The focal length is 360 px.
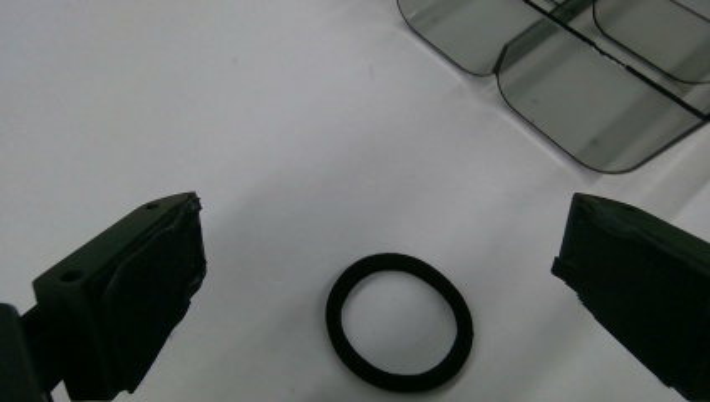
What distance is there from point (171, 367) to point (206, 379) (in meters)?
0.013

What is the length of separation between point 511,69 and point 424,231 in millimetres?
69

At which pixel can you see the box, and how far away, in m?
(578, 92), 0.119 m

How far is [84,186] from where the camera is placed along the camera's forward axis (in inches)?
5.86

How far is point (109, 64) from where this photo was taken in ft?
0.569

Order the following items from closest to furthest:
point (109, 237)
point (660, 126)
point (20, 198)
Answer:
point (109, 237), point (660, 126), point (20, 198)

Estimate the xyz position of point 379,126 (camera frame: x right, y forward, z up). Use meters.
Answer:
(0.010, 0.152, 0.031)

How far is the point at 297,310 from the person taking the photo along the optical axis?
126mm

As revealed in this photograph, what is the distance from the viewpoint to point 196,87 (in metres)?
0.165

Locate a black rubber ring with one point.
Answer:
(399,322)

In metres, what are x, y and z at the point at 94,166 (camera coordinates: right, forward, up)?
(-0.110, 0.152, 0.015)

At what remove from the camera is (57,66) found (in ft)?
0.574

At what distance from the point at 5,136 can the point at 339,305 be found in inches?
6.59

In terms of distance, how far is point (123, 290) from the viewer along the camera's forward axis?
2.43 inches

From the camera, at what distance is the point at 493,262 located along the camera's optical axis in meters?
0.129

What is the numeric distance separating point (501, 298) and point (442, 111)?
0.078m

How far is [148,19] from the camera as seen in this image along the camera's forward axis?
0.184 m

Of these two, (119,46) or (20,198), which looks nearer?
(20,198)

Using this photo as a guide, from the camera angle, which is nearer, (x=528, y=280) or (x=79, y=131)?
(x=528, y=280)
